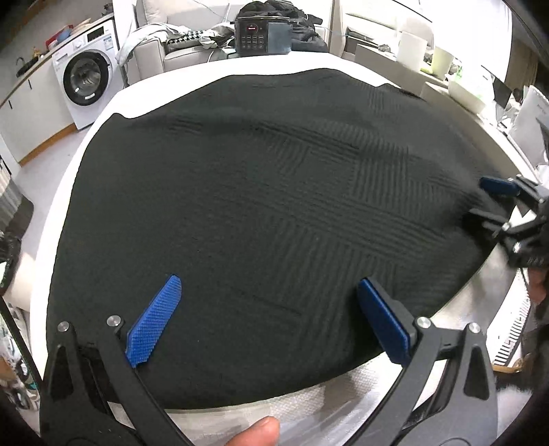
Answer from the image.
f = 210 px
What's the z-distance of the spot at (421, 149) from the camera?
Estimated at 20.4 cm.
How far from the camera would you say the spot at (182, 377) is?
That's 8.7 cm.
Guess how far the spot at (443, 200) is from the lens.
Estimated at 15.8 cm.
Roughly how far is the spot at (334, 75) from the spot at (443, 200) in the actual scene?
That's roughly 30.0 cm.
Which would the camera see as farther away: the spot at (176, 294) or the spot at (175, 136)?
The spot at (175, 136).
How far away from the viewer does the spot at (334, 75) sit?
The spot at (334, 75) sits about 31.8 cm away.
depth of the spot at (436, 152)
Somewhere near 20.3 cm.
Based on this photo, what's the distance between the spot at (176, 294) and the spot at (182, 377)?
About 5.2 cm, straight-line.
